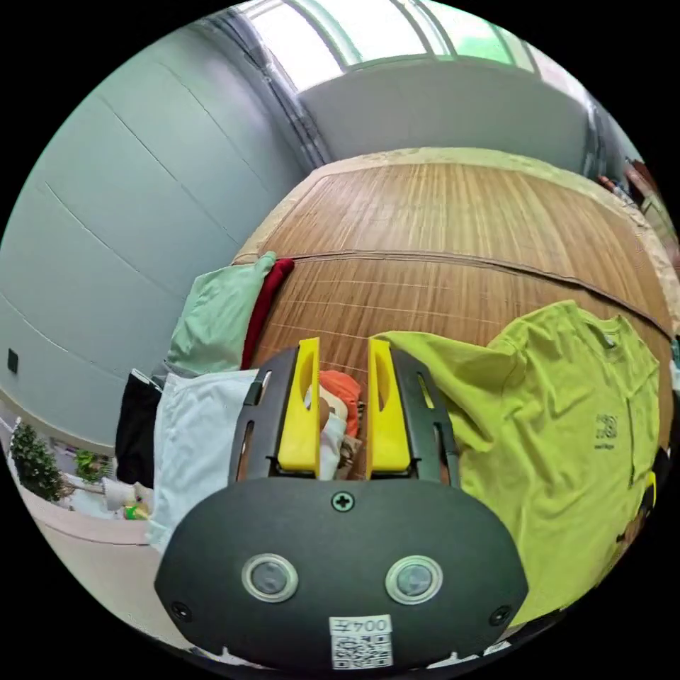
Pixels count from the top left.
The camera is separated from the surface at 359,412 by 277 millimeters.
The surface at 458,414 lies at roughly 230 millimeters from the camera.
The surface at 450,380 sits 232 millimeters from the camera.
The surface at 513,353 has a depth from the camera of 207 millimeters.
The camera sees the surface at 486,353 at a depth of 213 millimeters.
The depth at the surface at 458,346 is 234 millimeters.
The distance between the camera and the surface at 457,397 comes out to 225 millimeters.
